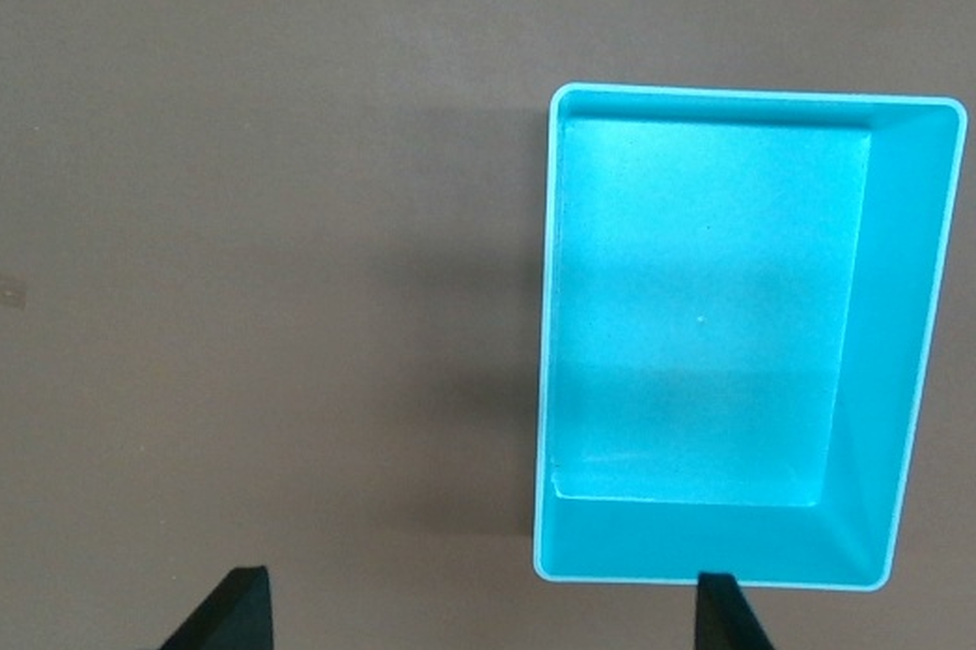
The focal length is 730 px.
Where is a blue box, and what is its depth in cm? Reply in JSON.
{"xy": [747, 241], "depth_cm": 52.5}
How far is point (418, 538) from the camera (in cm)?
58.3
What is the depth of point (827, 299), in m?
0.53
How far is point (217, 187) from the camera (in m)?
0.53
